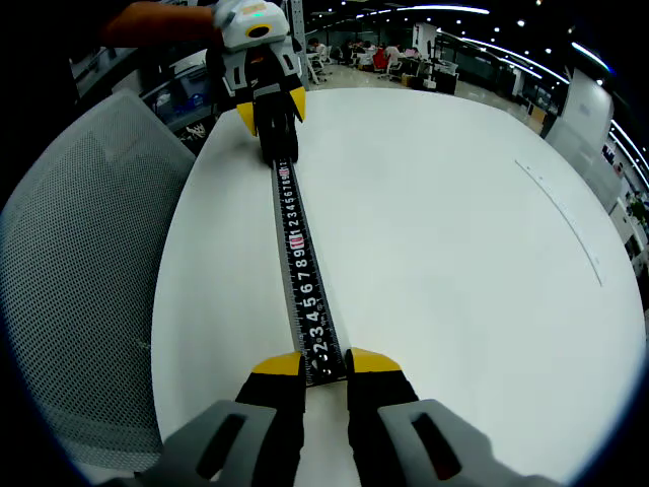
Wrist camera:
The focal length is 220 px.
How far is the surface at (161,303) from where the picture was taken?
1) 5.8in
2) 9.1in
1) 5.8in
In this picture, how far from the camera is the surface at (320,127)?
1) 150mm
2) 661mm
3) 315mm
3) 315mm
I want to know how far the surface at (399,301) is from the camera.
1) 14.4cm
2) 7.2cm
1) 14.4cm
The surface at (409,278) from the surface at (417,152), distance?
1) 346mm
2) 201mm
2) 201mm
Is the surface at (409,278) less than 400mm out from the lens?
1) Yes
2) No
1) Yes
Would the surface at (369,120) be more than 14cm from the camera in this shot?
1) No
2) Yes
2) Yes
